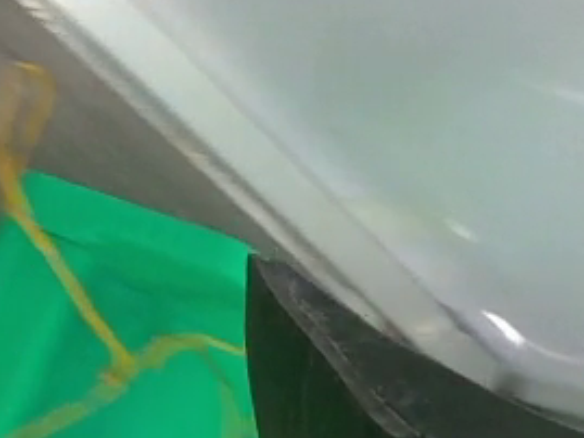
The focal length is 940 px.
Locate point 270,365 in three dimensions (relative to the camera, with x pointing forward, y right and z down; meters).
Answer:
(0.128, -0.003, 0.019)

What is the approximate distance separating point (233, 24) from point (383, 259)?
0.137 metres

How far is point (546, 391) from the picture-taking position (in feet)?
1.482

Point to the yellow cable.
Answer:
(118, 356)

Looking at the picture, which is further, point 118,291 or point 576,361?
point 576,361

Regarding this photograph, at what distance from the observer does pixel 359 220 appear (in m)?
0.393

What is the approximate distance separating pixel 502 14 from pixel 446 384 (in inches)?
6.57

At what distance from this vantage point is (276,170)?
0.367 m

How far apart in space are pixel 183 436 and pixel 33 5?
0.153m

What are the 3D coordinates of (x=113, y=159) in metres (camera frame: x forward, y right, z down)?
(0.305, -0.059, -0.020)

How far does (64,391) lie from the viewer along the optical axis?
29.5cm

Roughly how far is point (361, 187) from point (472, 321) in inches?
3.76

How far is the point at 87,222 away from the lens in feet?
0.810

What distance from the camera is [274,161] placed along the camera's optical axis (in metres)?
0.365

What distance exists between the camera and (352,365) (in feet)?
0.328

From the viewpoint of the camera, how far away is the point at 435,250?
38.8cm

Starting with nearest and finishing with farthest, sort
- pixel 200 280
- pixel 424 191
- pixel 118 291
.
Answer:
pixel 200 280 < pixel 118 291 < pixel 424 191

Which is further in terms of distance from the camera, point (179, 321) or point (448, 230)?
point (448, 230)
